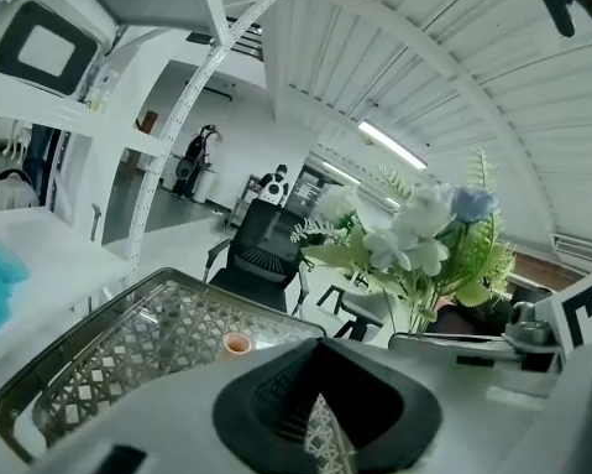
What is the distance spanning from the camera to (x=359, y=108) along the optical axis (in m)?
2.519

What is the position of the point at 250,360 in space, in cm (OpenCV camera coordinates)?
(-2.2, 5.6, 7.4)

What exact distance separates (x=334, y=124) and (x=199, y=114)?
2.836 meters

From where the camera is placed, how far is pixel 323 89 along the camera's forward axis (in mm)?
2495

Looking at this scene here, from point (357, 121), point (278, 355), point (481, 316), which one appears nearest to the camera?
point (278, 355)

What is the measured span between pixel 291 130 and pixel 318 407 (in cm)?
458.8

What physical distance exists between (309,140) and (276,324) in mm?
4338

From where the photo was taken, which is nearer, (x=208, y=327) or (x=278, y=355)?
(x=278, y=355)

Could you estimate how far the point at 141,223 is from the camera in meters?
0.542

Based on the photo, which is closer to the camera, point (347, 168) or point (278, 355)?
point (278, 355)

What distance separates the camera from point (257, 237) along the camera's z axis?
1.239 meters

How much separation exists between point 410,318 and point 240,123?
4.582m

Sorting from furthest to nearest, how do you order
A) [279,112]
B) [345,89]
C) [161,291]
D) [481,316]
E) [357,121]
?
[279,112]
[357,121]
[345,89]
[481,316]
[161,291]

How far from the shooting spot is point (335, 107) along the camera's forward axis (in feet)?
9.177

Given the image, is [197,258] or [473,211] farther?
[197,258]

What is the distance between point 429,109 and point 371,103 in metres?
0.835

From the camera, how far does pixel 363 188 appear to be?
14.238ft

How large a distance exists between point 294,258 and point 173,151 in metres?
3.933

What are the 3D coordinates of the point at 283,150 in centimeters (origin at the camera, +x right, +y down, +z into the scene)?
(-29.4, -194.3, 401.8)

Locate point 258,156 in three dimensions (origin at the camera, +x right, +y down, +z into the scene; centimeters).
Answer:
(-82.4, -176.4, 394.0)

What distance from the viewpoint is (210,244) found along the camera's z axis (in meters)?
2.611

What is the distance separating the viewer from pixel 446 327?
69.5 cm

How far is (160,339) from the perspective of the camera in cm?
32.5
